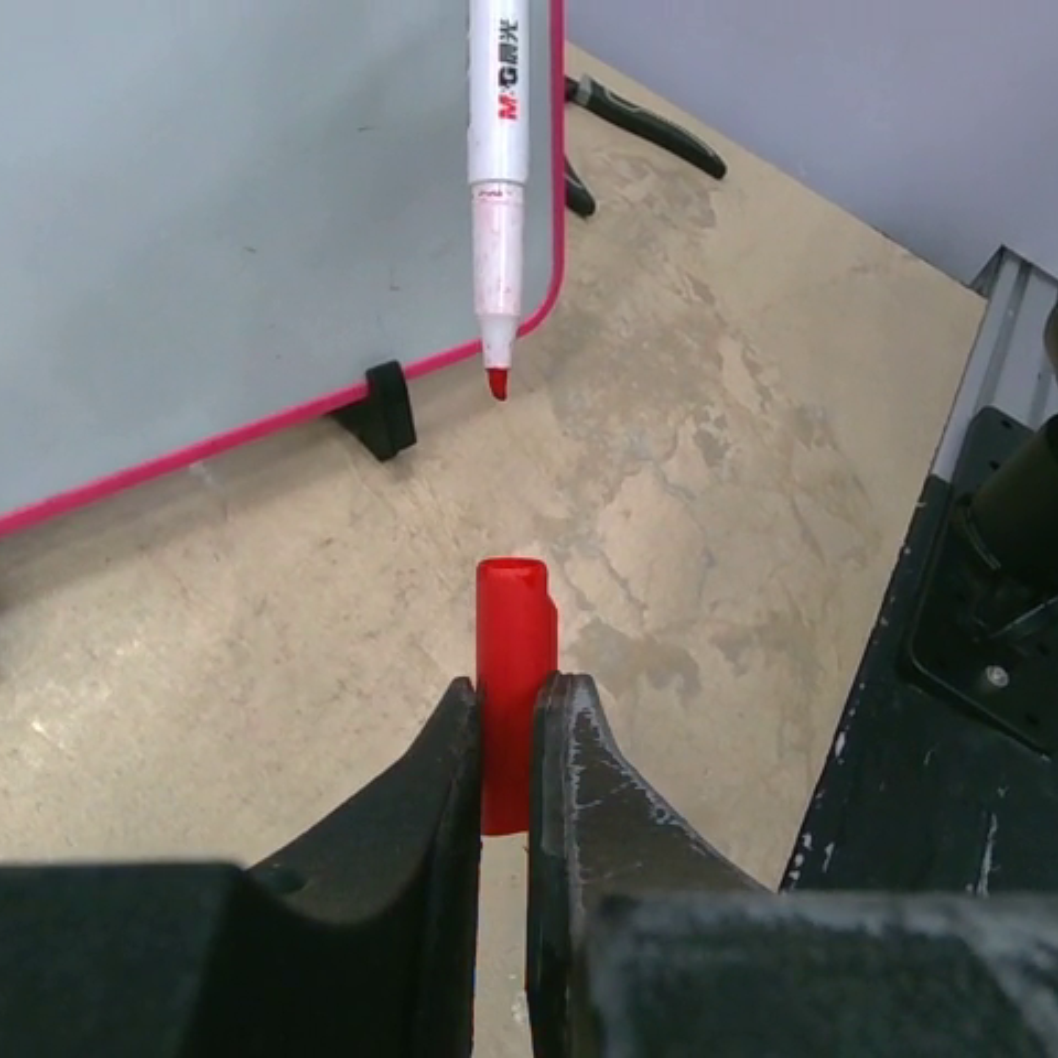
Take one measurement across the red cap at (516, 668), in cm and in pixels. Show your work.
Actual span ≈ 4.0 cm
Endpoints: (516, 558), (516, 832)
Span in the image = 832 − 558 = 274 px
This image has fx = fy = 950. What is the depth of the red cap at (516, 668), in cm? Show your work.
Depth = focal length × actual span / span in the image = 950 × 4.0 / 274 = 13.9 cm
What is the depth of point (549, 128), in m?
0.35
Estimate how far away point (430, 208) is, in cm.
32.5
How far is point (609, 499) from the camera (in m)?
0.38
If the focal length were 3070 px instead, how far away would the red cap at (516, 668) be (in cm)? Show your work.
Depth = focal length × actual span / span in the image = 3070 × 4.0 / 274 = 44.8 cm
